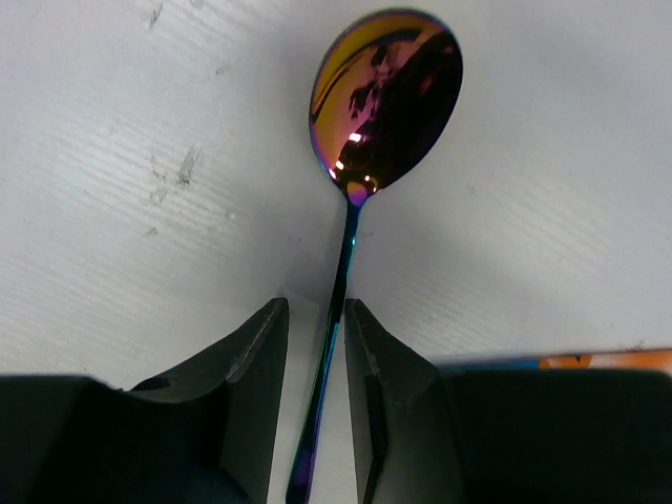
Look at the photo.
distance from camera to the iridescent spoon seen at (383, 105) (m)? Around 0.114 metres
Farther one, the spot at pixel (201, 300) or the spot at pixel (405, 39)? The spot at pixel (201, 300)
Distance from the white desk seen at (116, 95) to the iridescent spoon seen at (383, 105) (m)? Around 0.076 metres
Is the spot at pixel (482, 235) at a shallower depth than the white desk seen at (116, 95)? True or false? False
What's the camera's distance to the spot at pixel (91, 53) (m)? Around 0.111 metres
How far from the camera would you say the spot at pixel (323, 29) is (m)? Around 0.113 metres
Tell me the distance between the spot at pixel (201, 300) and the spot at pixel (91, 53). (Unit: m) Around 0.081 metres
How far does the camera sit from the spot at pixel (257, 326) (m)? Around 0.111 metres
